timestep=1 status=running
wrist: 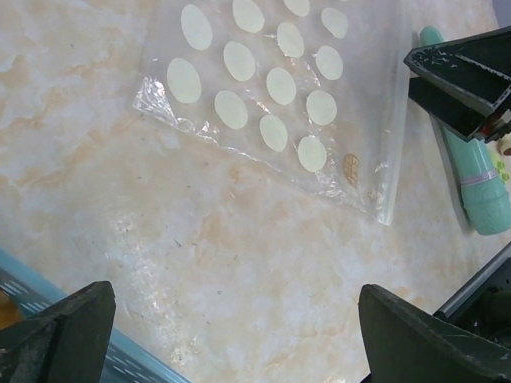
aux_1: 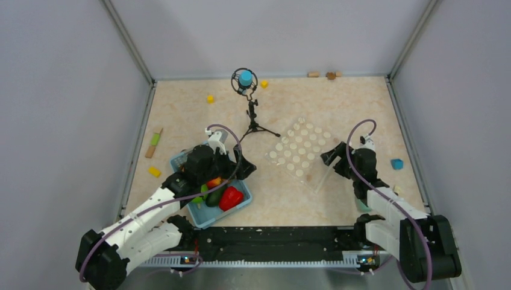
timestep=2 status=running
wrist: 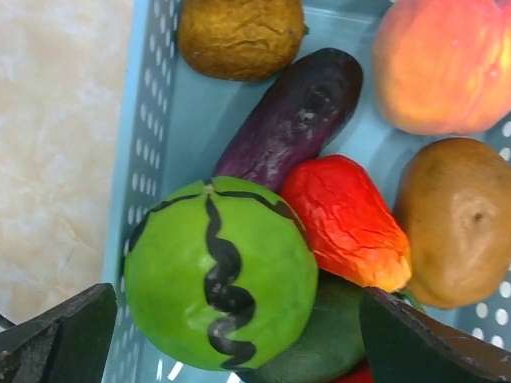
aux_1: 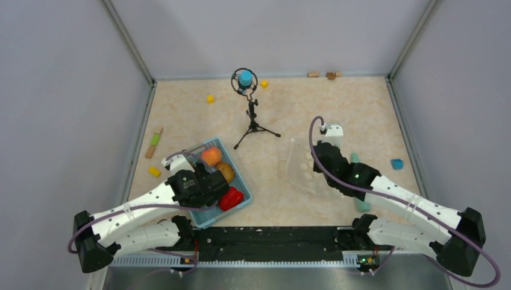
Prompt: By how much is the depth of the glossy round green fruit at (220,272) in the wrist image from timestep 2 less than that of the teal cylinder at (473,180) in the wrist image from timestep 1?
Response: 32.1 cm

